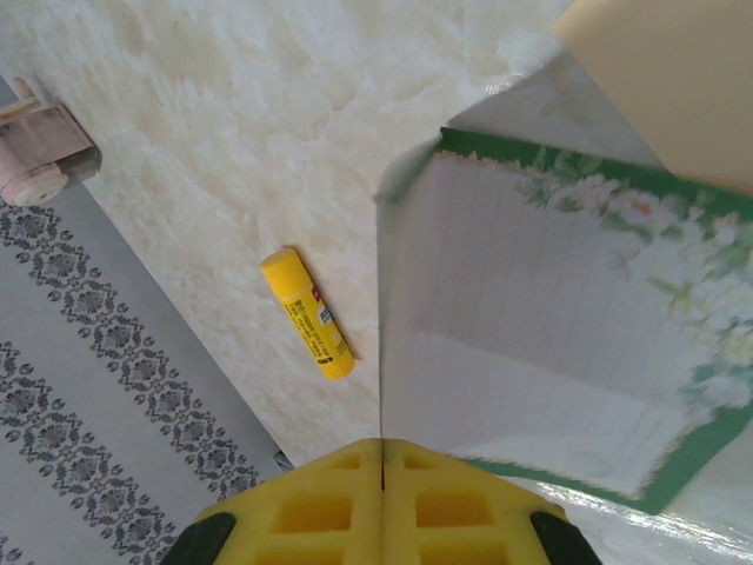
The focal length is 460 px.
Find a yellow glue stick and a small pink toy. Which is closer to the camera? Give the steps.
Yellow glue stick: pixel (291, 283), depth ≈ 29.7 cm
Small pink toy: pixel (48, 153), depth ≈ 42.0 cm
Comparison: 29.7 < 42.0
Closer: yellow glue stick
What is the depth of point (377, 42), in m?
0.17
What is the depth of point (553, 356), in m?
0.20
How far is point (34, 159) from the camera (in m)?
0.41
